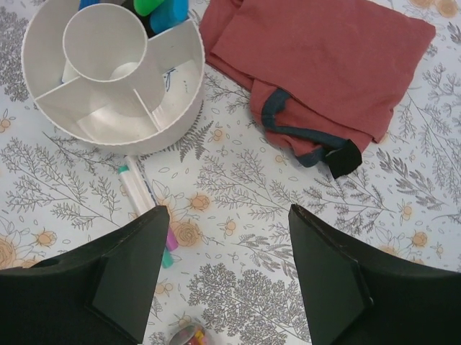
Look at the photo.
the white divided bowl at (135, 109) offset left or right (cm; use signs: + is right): -9.1
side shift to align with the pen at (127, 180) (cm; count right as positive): -11.4
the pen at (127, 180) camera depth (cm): 31.2
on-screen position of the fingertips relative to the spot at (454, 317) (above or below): above
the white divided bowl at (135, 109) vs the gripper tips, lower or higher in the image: higher
